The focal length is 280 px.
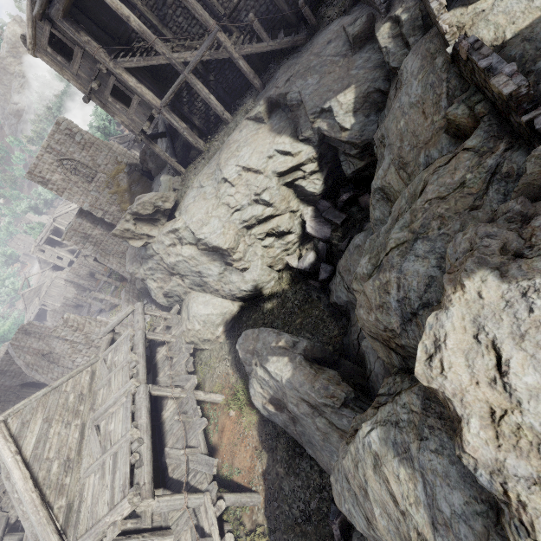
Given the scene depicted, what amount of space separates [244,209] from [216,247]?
91.7 inches

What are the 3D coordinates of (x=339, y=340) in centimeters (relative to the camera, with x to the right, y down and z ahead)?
(277, 280, 1108)

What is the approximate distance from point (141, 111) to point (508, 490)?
18709 mm

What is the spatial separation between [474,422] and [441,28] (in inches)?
279

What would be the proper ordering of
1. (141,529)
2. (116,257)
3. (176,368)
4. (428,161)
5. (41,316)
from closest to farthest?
(428,161) → (141,529) → (176,368) → (116,257) → (41,316)

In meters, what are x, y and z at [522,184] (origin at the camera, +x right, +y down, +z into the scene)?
(2.98, -1.02, 3.27)

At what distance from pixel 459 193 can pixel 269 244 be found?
34.2 ft

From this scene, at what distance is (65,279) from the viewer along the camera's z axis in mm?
45790

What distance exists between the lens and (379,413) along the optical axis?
360 centimetres

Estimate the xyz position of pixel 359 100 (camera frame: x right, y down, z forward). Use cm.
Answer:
(327, -623, 1013)

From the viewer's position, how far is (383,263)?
4793 mm

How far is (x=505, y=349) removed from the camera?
93.9 inches

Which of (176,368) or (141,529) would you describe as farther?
(176,368)

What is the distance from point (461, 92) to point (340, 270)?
20.5ft

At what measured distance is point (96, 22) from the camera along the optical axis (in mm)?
13733

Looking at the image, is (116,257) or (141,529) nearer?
(141,529)

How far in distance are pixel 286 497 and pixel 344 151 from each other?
43.9 feet

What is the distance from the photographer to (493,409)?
229 centimetres

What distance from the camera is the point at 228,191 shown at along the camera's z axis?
45.1 feet

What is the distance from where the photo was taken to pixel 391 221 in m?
5.37

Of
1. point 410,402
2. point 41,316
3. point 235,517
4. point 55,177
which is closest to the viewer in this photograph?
point 410,402

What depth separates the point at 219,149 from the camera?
1510 cm

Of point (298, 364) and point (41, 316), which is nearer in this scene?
point (298, 364)
